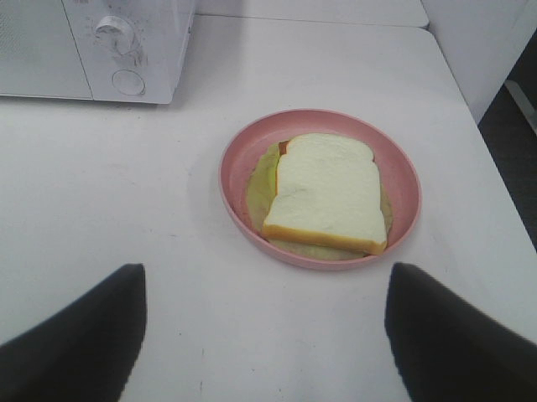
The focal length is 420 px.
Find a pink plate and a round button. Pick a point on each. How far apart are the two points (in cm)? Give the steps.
Pink plate: pixel (277, 127), depth ~ 49.5 cm
Round button: pixel (127, 81), depth ~ 48.8 cm
Gap in the image plane ~ 18.1 cm
Depth gap = 49.5 - 48.8 = 0.7 cm
Total distance = sqrt(gap in the image plane**2 + depth gap**2) = sqrt(18.1**2 + 0.7**2) = 18.1 cm
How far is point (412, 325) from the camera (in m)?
0.104
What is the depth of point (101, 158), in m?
0.475
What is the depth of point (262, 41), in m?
0.649
